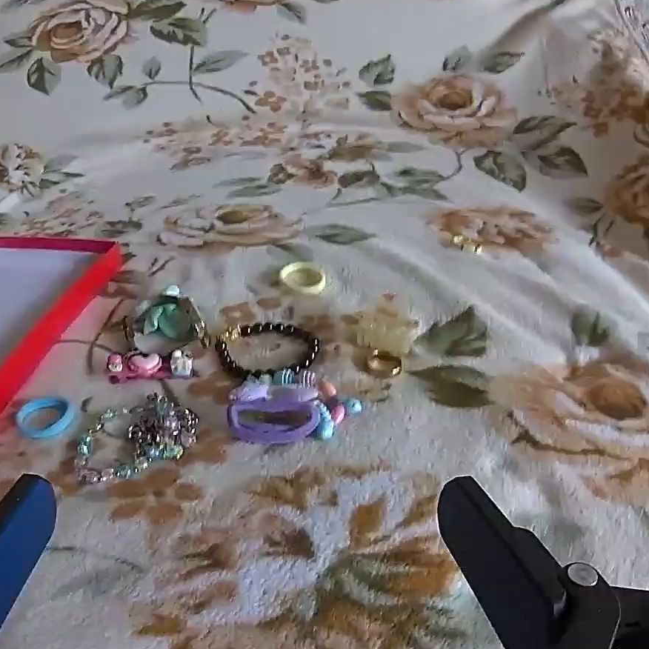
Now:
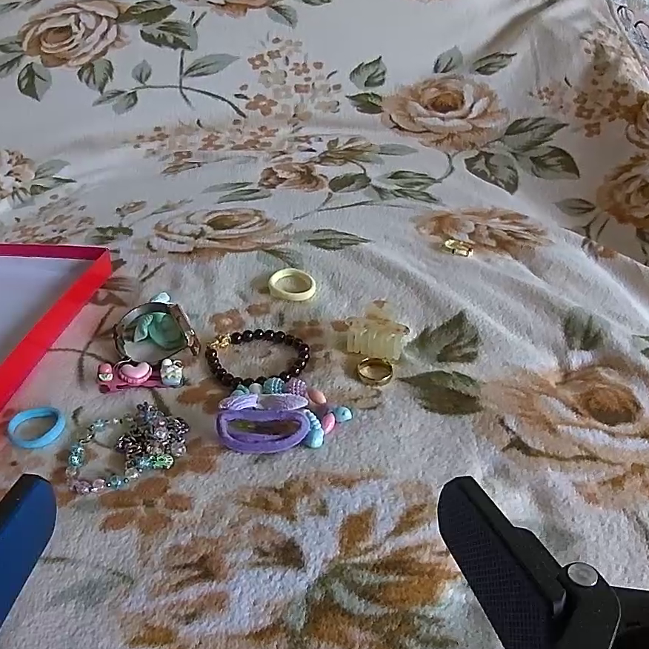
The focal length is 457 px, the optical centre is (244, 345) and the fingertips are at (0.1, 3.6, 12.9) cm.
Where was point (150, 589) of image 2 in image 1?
[159, 578]
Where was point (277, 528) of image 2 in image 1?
[287, 518]
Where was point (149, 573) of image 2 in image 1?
[158, 562]
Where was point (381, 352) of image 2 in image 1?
[391, 345]
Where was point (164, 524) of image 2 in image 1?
[174, 513]
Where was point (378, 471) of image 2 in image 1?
[387, 462]
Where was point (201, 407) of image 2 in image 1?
[212, 398]
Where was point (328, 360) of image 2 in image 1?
[338, 353]
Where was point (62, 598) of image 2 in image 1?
[69, 588]
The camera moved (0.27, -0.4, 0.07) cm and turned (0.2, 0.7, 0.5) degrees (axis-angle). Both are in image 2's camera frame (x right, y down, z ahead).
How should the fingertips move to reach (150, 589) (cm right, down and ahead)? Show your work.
Match in image 1: (159, 578)
Lens distortion: too large to triangulate
Depth by eye ≈ 17.2 cm
Right of the camera ≈ -4.0 cm
Down from the camera ≈ 10.4 cm
From the fingertips = (right, down, depth) - fingertips = (-4.0, 10.4, 17.2) - (0.1, 3.6, 12.9) = (-4.1, 6.8, 4.3) cm
Between the fingers? no
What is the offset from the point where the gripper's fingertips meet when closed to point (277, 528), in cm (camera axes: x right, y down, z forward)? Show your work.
Match in image 1: (287, 518)
Lens distortion: small
Corrected for the turn = (287, 518) rotated by (-0.2, -0.7, -0.5) degrees = (283, 519)
Parallax in y = 519 - 528 = -9 px, too small to triangulate
Depth by eye ≈ 19.1 cm
Right of the camera ≈ 1.5 cm
Down from the camera ≈ 8.1 cm
From the fingertips = (right, down, depth) - fingertips = (1.5, 8.1, 19.1) - (0.1, 3.6, 12.9) = (1.4, 4.5, 6.2) cm
Between the fingers? no
